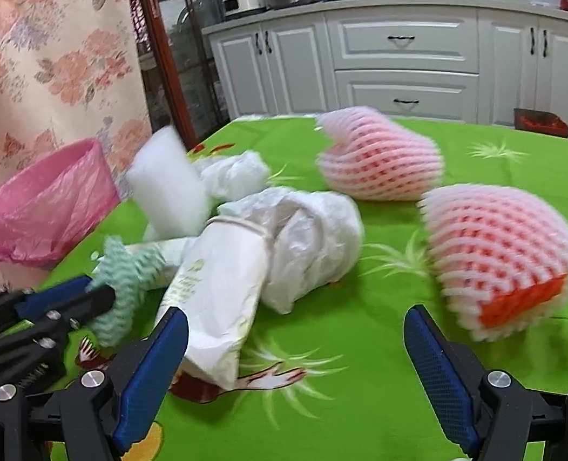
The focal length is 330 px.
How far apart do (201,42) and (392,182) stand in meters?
2.218

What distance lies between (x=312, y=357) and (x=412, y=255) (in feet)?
0.328

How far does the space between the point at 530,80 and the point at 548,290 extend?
61.21 inches

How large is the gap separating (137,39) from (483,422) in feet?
7.048

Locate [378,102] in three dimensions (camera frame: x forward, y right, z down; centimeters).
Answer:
(156.1, 47.6, -65.3)

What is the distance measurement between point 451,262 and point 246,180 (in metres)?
0.191

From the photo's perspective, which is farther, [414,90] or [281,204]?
[414,90]

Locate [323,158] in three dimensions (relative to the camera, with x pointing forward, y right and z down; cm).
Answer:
(28.1, 3.3, -6.1)

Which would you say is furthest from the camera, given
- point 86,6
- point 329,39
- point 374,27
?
point 329,39

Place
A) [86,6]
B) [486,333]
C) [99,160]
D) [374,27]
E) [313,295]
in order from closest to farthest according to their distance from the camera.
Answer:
[486,333] < [313,295] < [99,160] < [86,6] < [374,27]

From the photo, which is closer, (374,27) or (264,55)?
(374,27)

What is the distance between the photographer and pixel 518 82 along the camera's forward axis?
44.50 inches

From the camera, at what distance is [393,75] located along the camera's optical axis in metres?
1.434

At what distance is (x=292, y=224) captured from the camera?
190 mm

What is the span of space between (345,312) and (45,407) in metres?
0.167

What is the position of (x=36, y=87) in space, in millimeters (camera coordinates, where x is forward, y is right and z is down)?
(448, -462, -261)

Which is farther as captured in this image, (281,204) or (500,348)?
(281,204)

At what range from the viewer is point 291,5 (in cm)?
158.9

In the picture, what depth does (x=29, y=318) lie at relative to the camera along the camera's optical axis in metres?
0.155

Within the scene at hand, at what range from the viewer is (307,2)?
1.557 m

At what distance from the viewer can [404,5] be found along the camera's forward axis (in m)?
1.188

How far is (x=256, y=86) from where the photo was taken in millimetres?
1833

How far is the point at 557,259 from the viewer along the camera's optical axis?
0.115m
